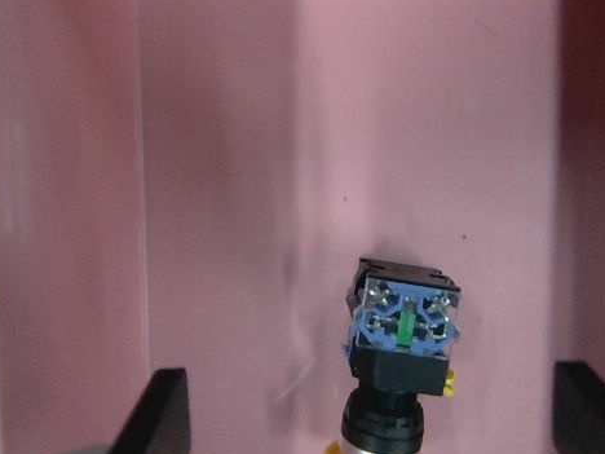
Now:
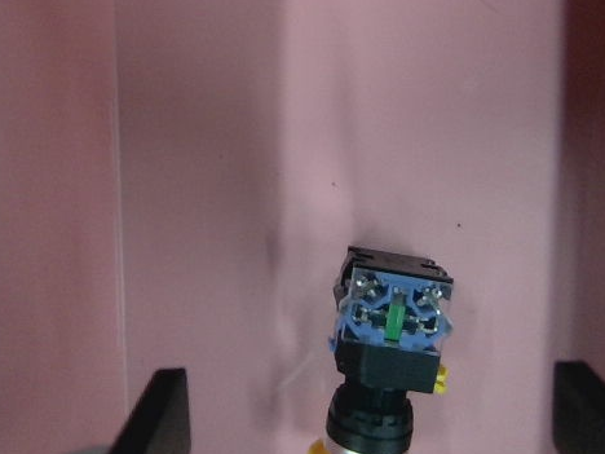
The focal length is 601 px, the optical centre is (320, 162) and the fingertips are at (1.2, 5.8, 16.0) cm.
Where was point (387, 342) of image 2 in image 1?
[398, 348]
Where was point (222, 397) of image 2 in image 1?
[241, 402]
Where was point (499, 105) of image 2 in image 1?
[500, 123]
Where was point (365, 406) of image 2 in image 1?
[378, 409]
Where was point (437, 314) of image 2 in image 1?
[445, 321]
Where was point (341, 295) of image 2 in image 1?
[355, 304]
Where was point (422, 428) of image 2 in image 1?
[432, 429]
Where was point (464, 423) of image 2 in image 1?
[472, 424]
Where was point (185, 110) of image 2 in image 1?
[204, 130]
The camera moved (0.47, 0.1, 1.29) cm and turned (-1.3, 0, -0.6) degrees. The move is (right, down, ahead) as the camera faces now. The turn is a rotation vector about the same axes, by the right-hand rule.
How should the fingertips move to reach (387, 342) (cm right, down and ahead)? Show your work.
In image 1: (398, 348)
Lens distortion: small
Corrected for the turn = (398, 348) rotated by (1.3, 0, 0.6) degrees = (396, 334)
Disparity in x = 396 - 387 = 9 px, too small to triangulate
Depth ≈ 19.0 cm
Right of the camera = (x - centre x) · depth / focal length = (387 - 320) · 19.0 / 601 = 2.1 cm
Down from the camera = (y - centre y) · depth / focal length = (342 - 162) · 19.0 / 601 = 5.7 cm
From the fingertips = (right, down, depth) - fingertips = (2.1, 5.7, 19.0) - (1.2, 5.8, 16.0) = (0.9, -0.1, 3.0) cm
Would closing now pinch that exact spot? no
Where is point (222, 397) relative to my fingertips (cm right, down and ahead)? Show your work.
In image 1: (241, 402)
Lens distortion: small
Corrected for the turn = (241, 402) rotated by (1.3, 0, 0.6) degrees = (239, 385)
Disparity in x = 239 - 222 = 17 px
Pixels from centre = 239 - 320 = -81 px
Depth = (focal length · move right - pixels from centre · move ahead) / disparity = (601 · 0.47 - (-81) · 1.29) / 17 = (282.47 - (-104.49)) / 17 = 386.96 / 17 = 22.8 cm
Right of the camera = (x - centre x) · depth / focal length = (222 - 320) · 22.8 / 601 = -3.7 cm
Down from the camera = (y - centre y) · depth / focal length = (397 - 162) · 22.8 / 601 = 8.9 cm
From the fingertips = (right, down, depth) - fingertips = (-3.7, 8.9, 22.8) - (1.2, 5.8, 16.0) = (-4.9, 3.1, 6.8) cm
Would closing now pinch that exact spot? no
